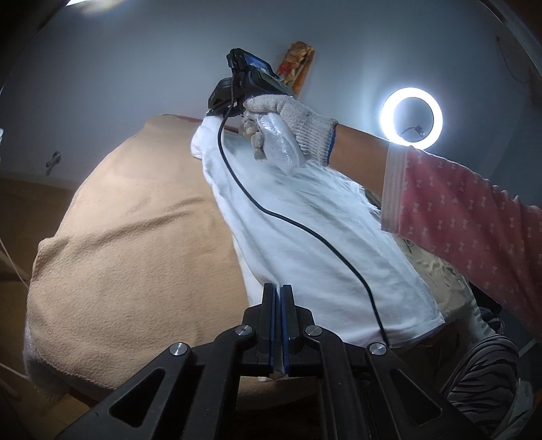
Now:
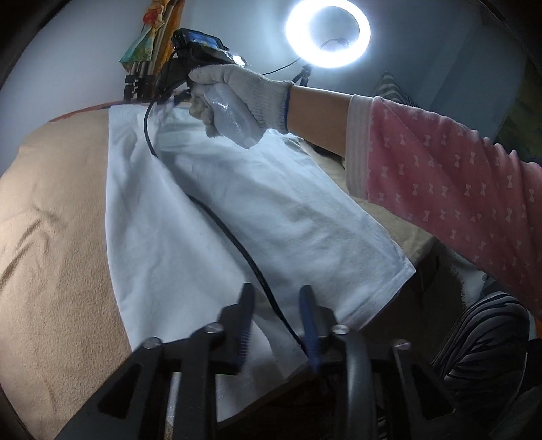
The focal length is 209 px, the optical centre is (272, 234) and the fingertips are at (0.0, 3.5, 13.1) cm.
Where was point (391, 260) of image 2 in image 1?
[430, 308]
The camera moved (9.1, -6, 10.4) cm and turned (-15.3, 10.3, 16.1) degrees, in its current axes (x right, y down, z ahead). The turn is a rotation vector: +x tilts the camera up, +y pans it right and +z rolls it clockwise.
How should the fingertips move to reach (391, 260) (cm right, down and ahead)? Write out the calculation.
In image 1: (430, 308)
Lens distortion: too large to triangulate
Depth by eye ~ 24.3 cm
Right of the camera ~ 15.8 cm
Down from the camera ~ 3.5 cm
From the fingertips = (right, down, depth) - fingertips = (15.8, 3.5, 24.3) - (0.0, 3.5, 13.1) = (15.8, 0.0, 11.2) cm
If I closed now, would that point be between the fingertips? no
